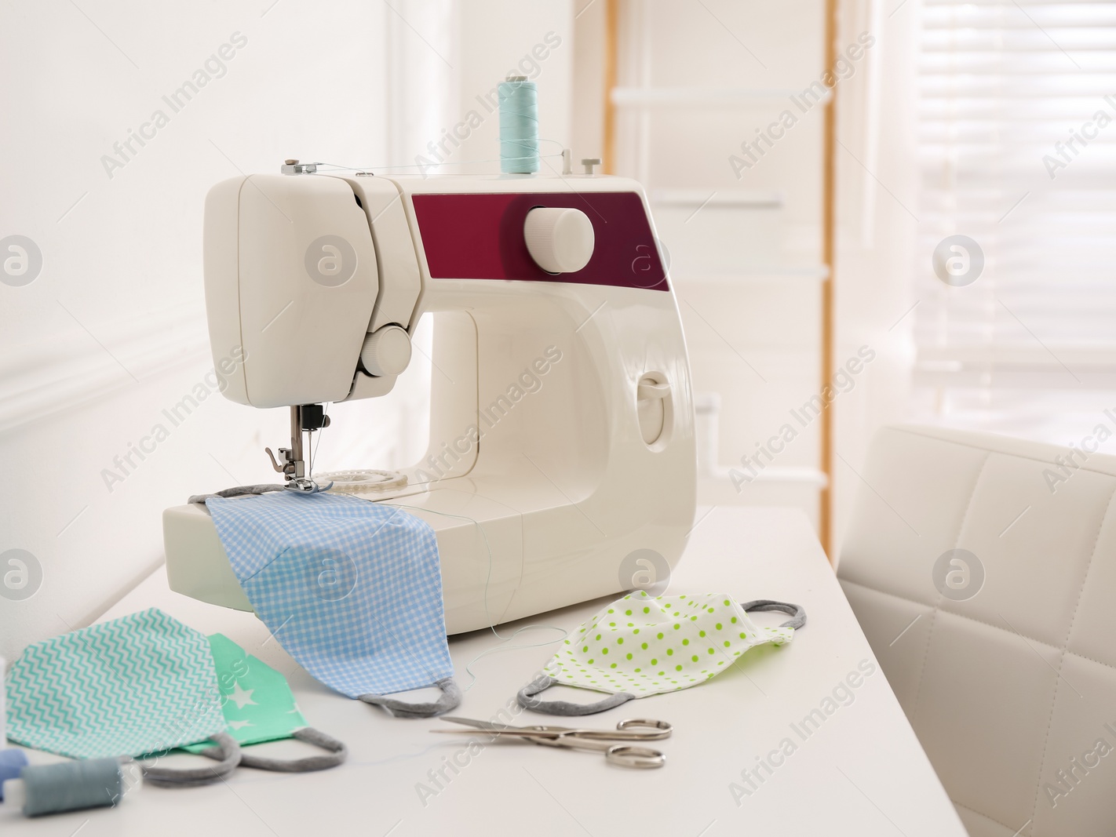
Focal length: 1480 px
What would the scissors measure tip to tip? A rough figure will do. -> ~13 centimetres
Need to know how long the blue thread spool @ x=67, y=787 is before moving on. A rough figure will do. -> ~6 centimetres
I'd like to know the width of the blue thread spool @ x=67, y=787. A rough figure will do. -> ~2 centimetres
